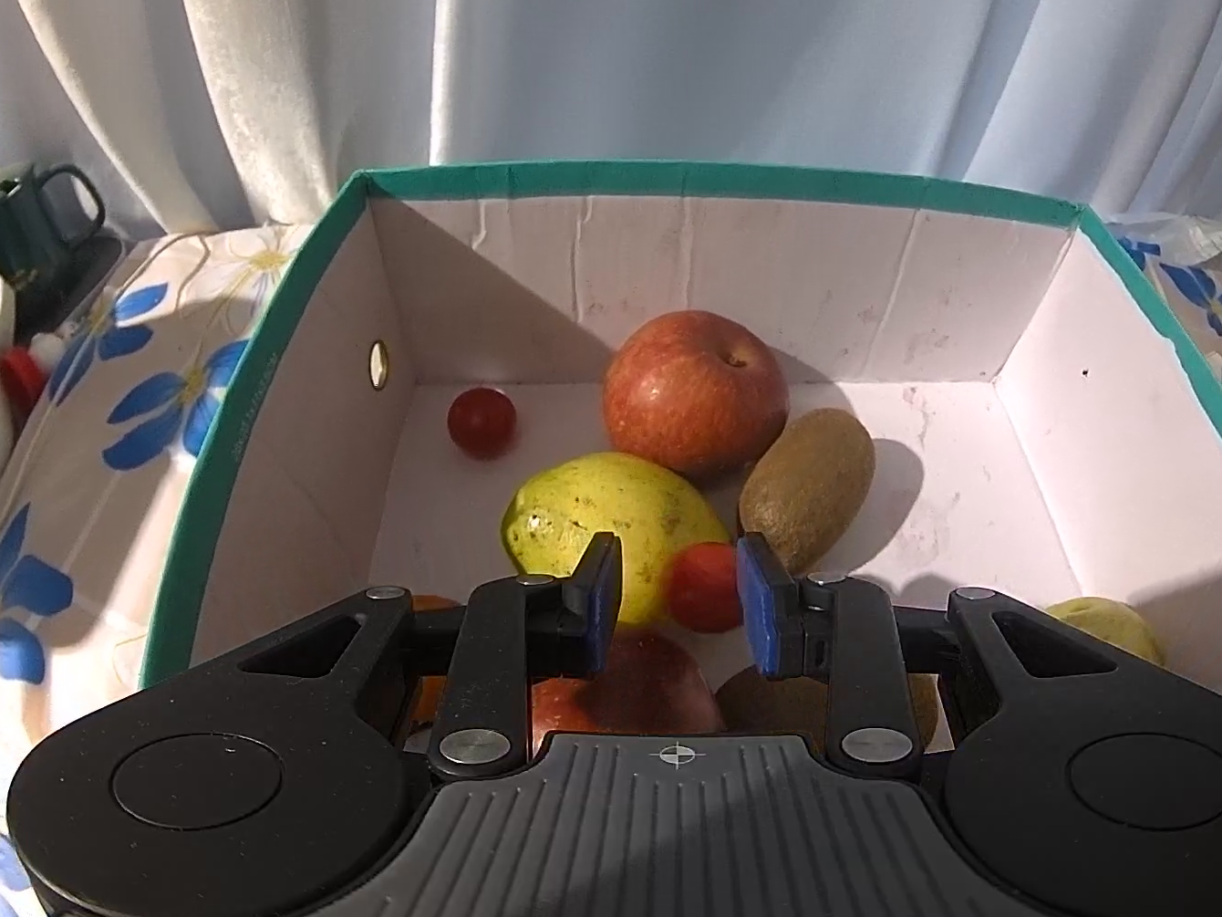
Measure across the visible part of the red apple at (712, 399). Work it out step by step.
Actual size ≈ 6.5 cm
Endpoints: (613, 360), (783, 428)
Apparent size = √((783 − 613)² + (428 − 360)²) = 183 px
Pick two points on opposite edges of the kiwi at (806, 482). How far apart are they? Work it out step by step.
Actual size ≈ 3.8 cm
Endpoints: (768, 451), (853, 520)
Apparent size = √((853 − 768)² + (520 − 451)²) = 109 px
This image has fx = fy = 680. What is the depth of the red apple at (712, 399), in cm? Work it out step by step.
Distance from the camera = focal length × actual size / apparent size = 680 × 6.5 / 183 = 24.2 cm
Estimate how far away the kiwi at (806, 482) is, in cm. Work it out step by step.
Distance from the camera = focal length × actual size / apparent size = 680 × 3.8 / 109 = 23.7 cm
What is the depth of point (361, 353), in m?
0.227
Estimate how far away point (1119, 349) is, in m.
0.221
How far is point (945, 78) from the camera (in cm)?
36.0
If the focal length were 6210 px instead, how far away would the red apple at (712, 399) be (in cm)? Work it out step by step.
Distance from the camera = focal length × actual size / apparent size = 6210 × 6.5 / 183 = 220.6 cm
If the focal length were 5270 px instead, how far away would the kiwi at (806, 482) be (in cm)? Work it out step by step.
Distance from the camera = focal length × actual size / apparent size = 5270 × 3.8 / 109 = 183.7 cm
